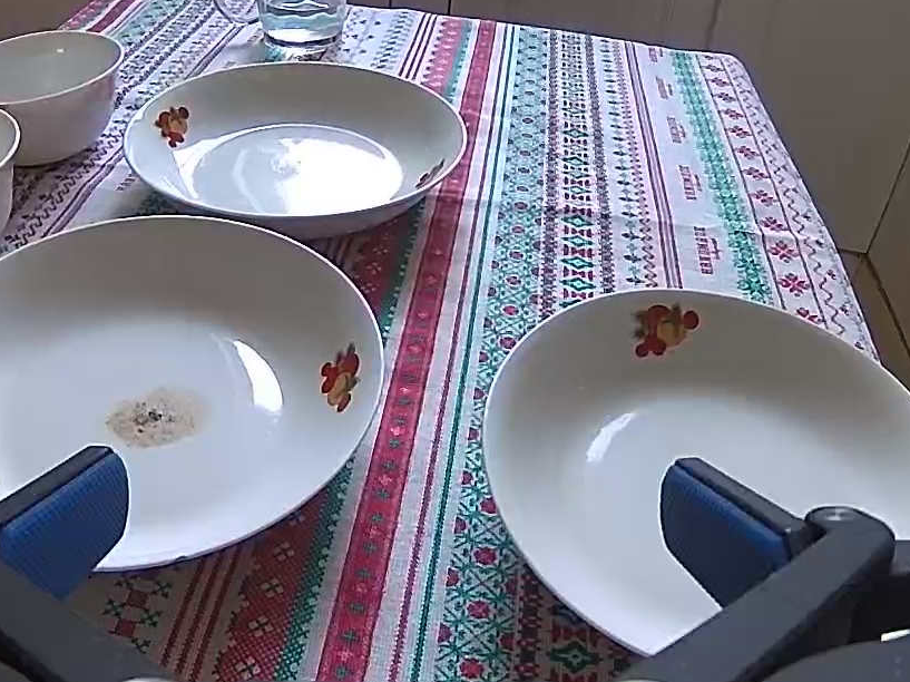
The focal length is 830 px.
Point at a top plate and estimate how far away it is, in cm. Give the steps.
Location: (311, 150)
Edge pixels: (126, 150), (462, 150)
Apparent size = 462 - 126 = 336 px
Real size ≈ 17.9 cm
Distance from the camera = focal length * real size / apparent size = 830 * 17.9 / 336 = 44.2 cm
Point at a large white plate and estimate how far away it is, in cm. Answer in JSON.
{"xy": [193, 347], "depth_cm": 33.7}
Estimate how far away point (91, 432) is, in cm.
29.4
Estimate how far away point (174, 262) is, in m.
0.358
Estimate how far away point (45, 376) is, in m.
0.315
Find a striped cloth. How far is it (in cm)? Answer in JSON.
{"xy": [614, 165], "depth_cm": 49.7}
